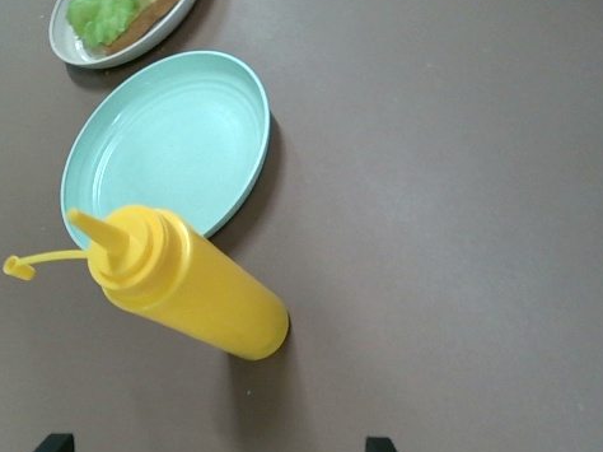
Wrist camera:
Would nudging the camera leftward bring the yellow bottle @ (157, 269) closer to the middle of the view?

yes

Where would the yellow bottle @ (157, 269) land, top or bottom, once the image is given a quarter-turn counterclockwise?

bottom

